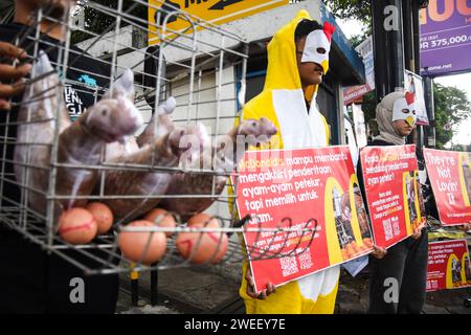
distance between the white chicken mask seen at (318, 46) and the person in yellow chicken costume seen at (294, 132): 0.30 meters
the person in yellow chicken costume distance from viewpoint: 1.44 meters
